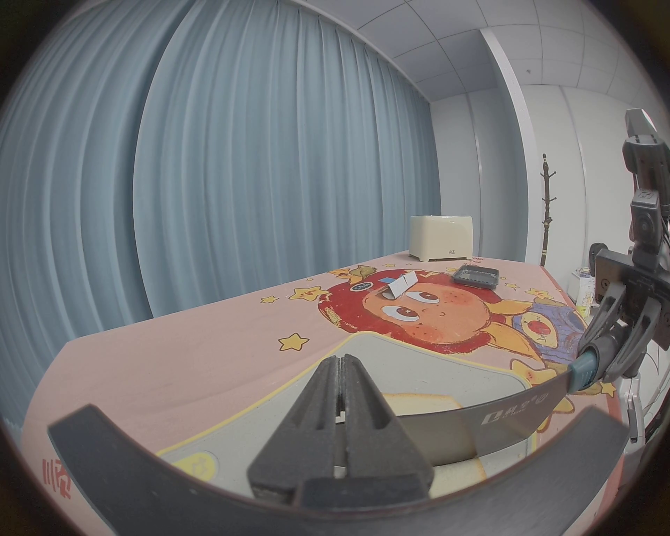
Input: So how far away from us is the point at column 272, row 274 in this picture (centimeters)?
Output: 92.5cm
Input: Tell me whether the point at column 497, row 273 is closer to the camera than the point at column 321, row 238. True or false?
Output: True
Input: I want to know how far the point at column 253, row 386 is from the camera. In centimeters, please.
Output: 13.9cm
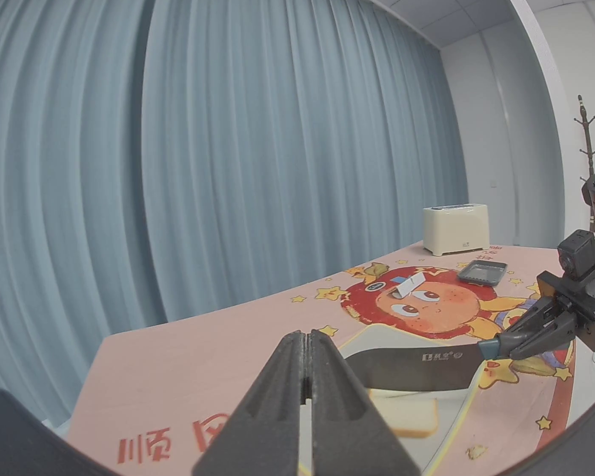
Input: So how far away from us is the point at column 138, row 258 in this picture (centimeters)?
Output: 77.3cm
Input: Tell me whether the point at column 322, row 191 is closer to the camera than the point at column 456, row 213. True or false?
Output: False
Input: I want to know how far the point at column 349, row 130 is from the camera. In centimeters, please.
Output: 129.2cm
